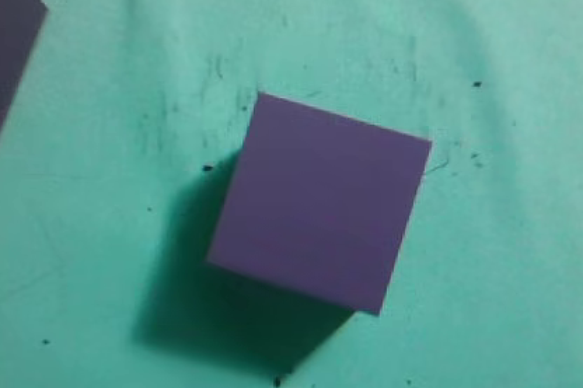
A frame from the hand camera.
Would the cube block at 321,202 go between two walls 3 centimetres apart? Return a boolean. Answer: false
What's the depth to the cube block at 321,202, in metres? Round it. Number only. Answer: 0.21
